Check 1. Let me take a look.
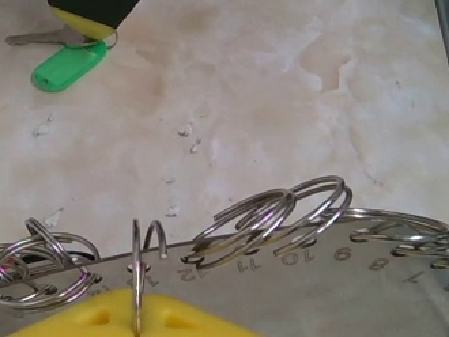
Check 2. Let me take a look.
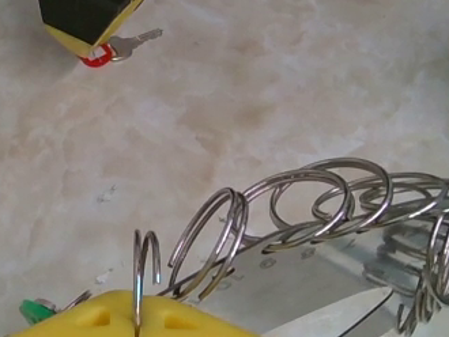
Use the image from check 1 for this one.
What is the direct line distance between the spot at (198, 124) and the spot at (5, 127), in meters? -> 0.098 m
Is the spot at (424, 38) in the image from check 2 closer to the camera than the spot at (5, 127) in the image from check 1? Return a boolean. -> false
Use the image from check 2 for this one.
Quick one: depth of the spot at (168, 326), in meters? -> 0.082 m
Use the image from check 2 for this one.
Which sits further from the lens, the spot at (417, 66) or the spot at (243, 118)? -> the spot at (417, 66)
